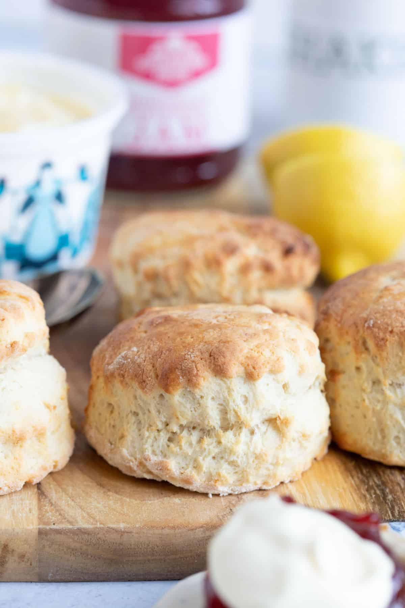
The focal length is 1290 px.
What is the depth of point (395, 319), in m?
0.34
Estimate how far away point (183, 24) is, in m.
0.49
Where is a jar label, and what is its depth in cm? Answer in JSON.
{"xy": [169, 78], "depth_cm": 49.9}
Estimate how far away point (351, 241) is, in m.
0.46
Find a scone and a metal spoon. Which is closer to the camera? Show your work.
Scone: at (209, 397), depth ≈ 32.8 cm
Metal spoon: at (68, 292), depth ≈ 41.6 cm
Compare the depths: 32.8 < 41.6
Closer: scone
